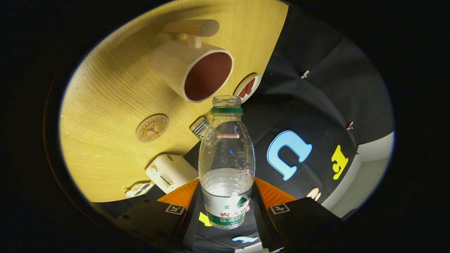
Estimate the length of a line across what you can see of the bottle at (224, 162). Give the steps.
Actual span ≈ 5.6 cm
Edges: (198, 162), (255, 162)
Span in pixels = 255 − 198 = 57 px
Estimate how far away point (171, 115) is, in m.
0.280
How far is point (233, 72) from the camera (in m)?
0.354
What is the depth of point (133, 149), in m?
0.216
